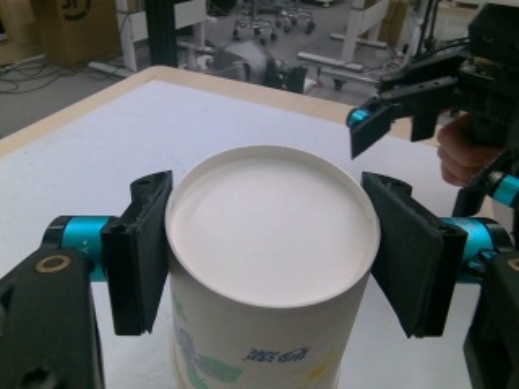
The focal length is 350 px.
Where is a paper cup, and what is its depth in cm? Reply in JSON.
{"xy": [271, 221], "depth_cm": 9.4}
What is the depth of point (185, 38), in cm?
281.3
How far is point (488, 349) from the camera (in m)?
0.070
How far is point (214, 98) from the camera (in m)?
0.551
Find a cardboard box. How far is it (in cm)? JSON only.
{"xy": [78, 33], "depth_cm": 228.7}
